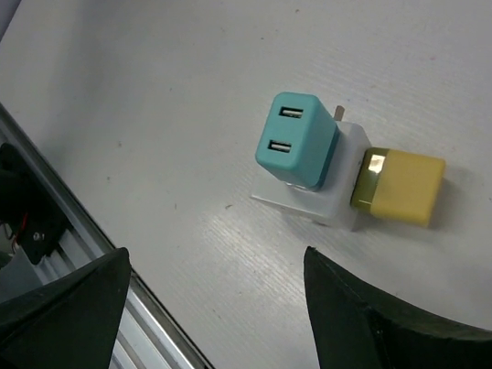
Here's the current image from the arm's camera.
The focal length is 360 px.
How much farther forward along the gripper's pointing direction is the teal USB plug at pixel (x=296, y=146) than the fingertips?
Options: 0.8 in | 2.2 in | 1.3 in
2.2 in
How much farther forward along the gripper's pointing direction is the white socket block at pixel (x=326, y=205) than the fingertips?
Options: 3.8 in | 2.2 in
2.2 in
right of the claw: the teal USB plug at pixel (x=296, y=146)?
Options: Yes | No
Yes
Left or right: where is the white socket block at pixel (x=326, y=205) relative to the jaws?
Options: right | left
right
